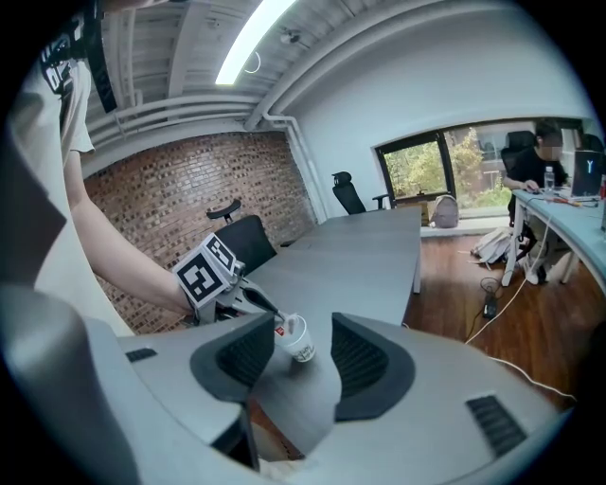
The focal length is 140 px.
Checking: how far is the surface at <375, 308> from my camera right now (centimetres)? 31.4 cm or so.
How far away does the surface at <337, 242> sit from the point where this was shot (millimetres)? 774 mm or so.
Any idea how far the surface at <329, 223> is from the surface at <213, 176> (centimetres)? It comes to 154.1 cm.
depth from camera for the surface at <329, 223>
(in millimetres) 1179 mm from the camera.
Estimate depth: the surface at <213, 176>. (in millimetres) Close to 1520 mm.
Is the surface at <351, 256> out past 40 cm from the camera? yes
